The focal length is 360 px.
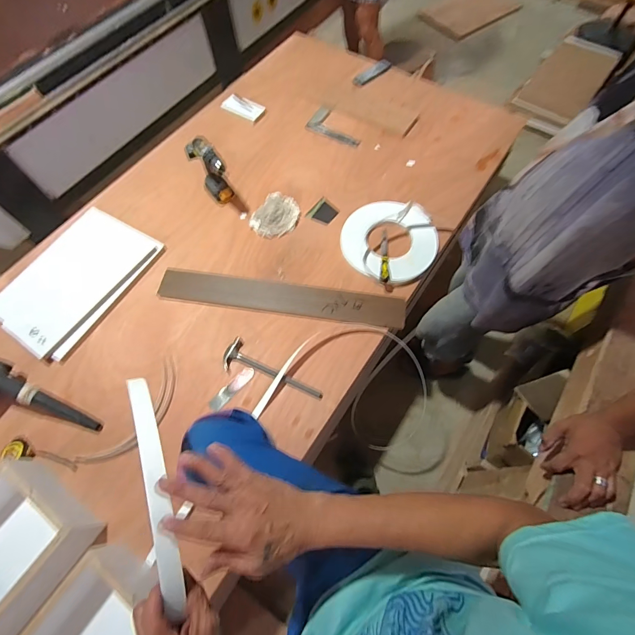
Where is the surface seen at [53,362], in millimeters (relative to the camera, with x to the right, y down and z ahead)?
(-812, 138, 1097)

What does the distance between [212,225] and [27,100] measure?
2.827 ft

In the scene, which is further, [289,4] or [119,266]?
[289,4]

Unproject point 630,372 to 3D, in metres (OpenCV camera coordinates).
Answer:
(0.574, 0.101, 0.655)

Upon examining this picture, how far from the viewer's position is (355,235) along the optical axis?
1.237 metres

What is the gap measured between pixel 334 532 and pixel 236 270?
0.954 metres

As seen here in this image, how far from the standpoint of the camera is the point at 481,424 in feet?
4.162

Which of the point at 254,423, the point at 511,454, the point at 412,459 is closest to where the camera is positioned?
the point at 254,423

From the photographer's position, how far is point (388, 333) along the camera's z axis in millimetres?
1098

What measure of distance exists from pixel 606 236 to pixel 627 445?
35.8 centimetres

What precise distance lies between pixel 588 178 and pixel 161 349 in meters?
1.092

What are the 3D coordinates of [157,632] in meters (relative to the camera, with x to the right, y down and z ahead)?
(-0.157, 0.310, 0.351)

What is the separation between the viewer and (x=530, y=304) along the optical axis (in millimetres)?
780

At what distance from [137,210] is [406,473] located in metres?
1.418

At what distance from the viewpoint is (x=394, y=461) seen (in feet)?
4.407

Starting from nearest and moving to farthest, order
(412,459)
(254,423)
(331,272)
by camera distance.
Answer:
1. (254,423)
2. (331,272)
3. (412,459)

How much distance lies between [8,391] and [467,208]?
1.523 metres

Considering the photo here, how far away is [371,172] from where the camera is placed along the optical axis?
1411mm

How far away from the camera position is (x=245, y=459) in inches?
21.87

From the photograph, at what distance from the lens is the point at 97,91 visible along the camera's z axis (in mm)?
1568

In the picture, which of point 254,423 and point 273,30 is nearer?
point 254,423

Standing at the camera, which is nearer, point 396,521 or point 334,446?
point 396,521

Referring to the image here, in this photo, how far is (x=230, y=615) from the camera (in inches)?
41.64
